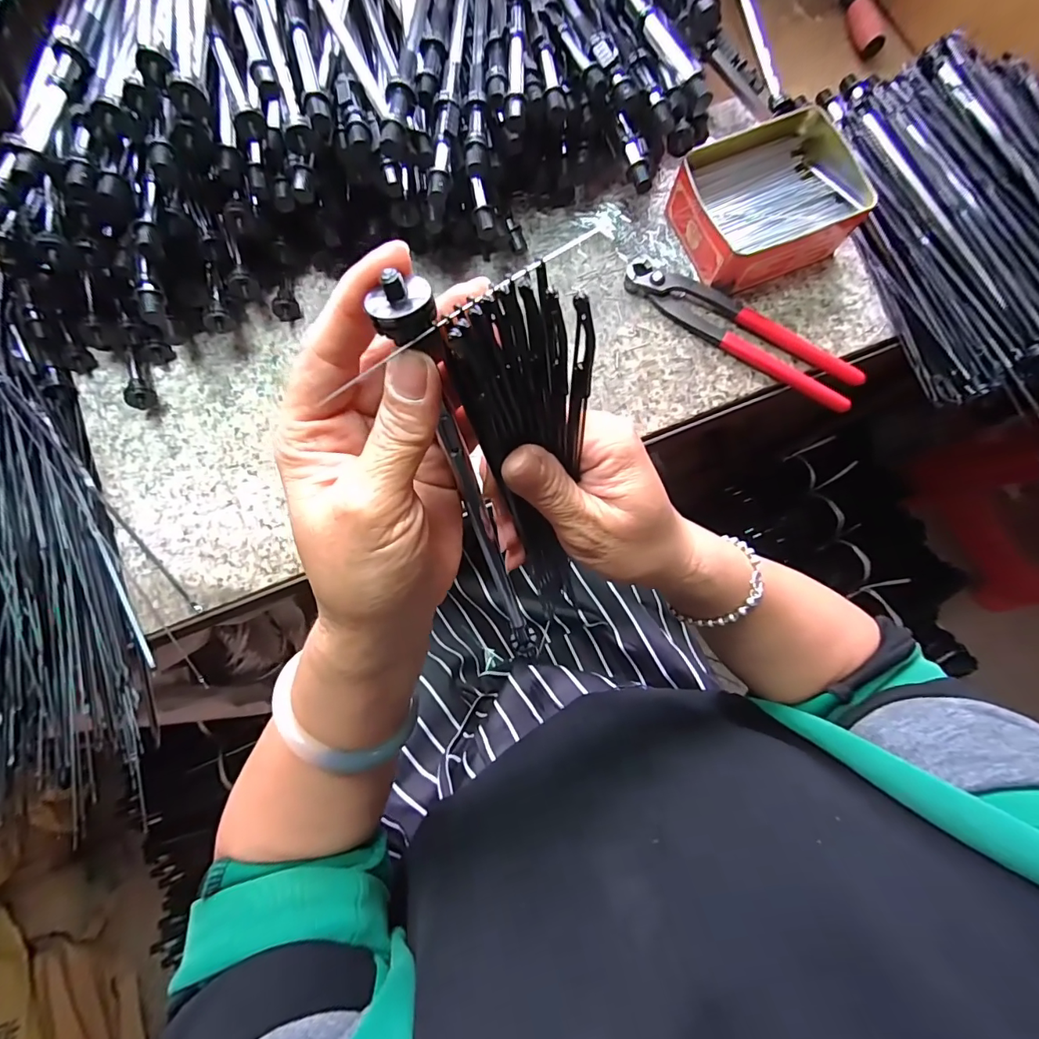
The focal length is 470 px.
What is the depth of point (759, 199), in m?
0.344
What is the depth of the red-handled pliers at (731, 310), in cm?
36.7
